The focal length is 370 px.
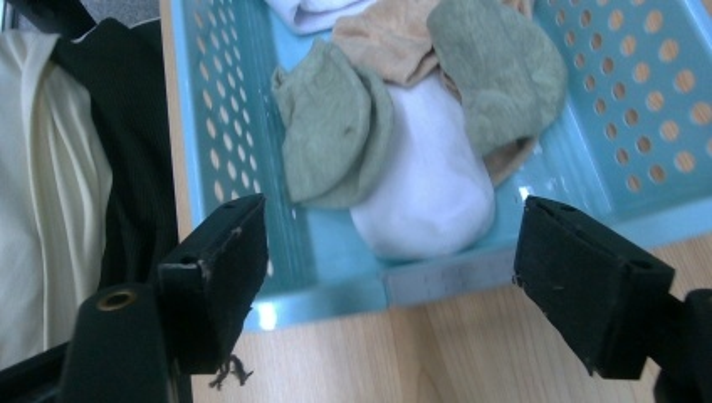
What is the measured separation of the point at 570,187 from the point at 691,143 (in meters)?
0.061

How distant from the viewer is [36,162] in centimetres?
22.8

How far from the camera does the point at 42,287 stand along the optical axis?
0.695 ft

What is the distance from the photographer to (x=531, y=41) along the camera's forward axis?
0.660ft

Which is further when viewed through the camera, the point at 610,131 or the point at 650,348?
the point at 610,131

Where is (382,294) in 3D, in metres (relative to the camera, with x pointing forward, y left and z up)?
(0.126, -0.010, -0.032)

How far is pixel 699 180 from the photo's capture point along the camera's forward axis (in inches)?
5.89

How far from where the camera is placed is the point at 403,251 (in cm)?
18.9

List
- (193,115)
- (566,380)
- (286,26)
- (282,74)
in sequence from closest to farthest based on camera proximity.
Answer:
(193,115) < (566,380) < (282,74) < (286,26)

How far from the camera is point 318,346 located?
0.202 meters

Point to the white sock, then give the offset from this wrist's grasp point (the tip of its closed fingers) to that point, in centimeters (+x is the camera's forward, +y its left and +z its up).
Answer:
[429,185], offset (8.2, -3.1, 1.7)

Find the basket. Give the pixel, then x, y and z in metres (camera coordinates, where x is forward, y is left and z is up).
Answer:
[437, 281], at (0.126, -0.029, -0.027)

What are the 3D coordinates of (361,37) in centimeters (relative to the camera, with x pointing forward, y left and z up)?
(23.0, -0.5, 10.4)

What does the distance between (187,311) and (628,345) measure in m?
0.082

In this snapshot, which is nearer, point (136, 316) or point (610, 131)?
point (136, 316)

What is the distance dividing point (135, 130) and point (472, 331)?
271 mm

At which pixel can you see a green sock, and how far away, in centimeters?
(331,126), 18.7 centimeters

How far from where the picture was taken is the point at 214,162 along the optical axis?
160 mm

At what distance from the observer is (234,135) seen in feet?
0.620

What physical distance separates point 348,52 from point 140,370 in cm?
20.7
